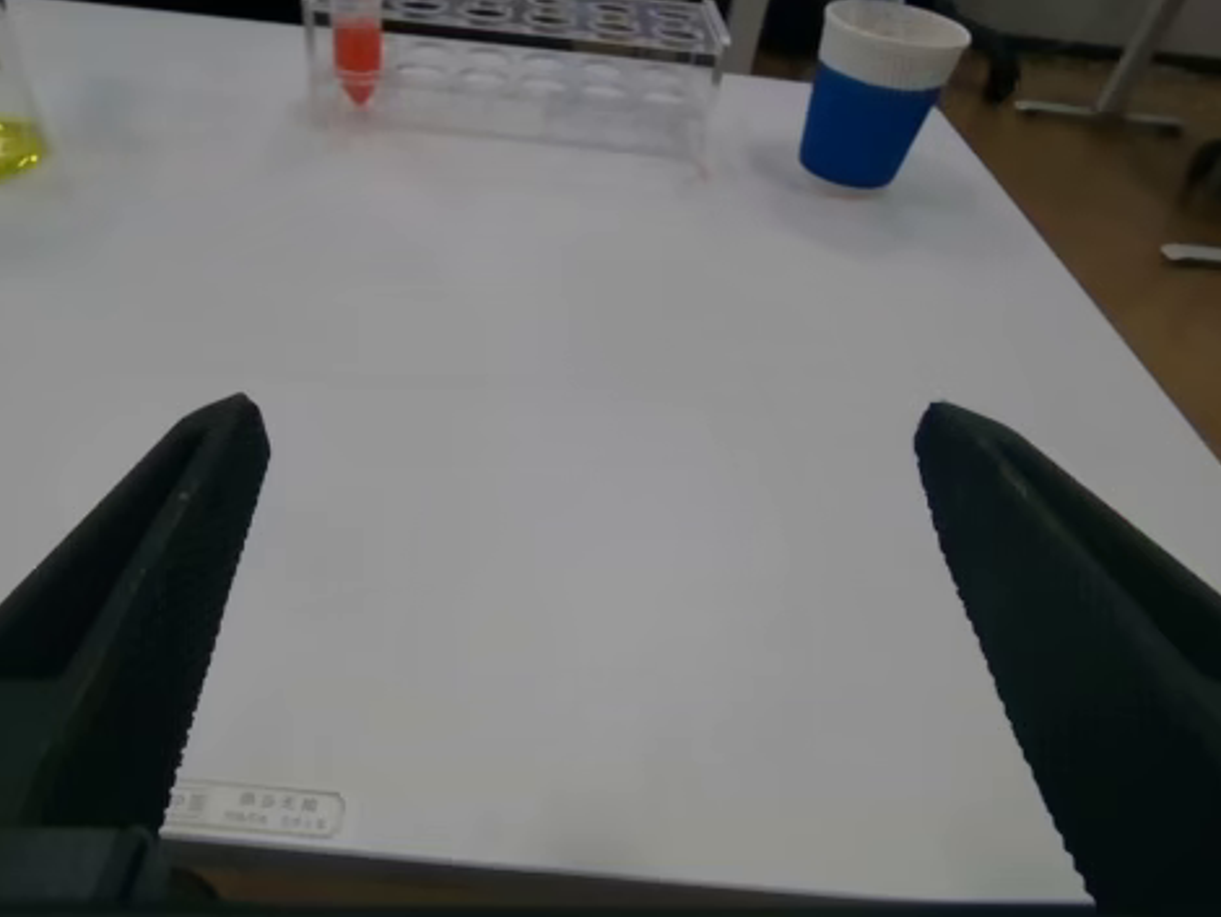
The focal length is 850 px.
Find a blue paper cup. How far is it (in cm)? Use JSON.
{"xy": [889, 50], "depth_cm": 43.3}
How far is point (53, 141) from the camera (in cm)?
46.1
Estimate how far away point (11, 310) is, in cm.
35.2
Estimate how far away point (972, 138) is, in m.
2.444
